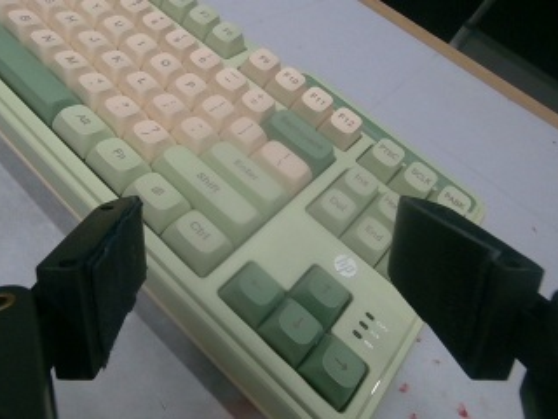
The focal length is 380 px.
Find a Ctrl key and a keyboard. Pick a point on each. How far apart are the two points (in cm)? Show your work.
Ctrl key: at (194, 238), depth ≈ 14.0 cm
Keyboard: at (150, 109), depth ≈ 17.5 cm
Gap in the image plane ≈ 6.2 cm
Depth gap = 17.5 - 14.0 = 3.5 cm
Total distance = √(gap in the image plane² + depth gap²) = √(6.2² + 3.5²) = 7.1 cm
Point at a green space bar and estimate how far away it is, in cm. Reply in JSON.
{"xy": [27, 75], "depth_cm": 16.6}
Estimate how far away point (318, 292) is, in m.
0.140
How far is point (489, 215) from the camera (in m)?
0.246
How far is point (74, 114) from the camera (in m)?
0.159
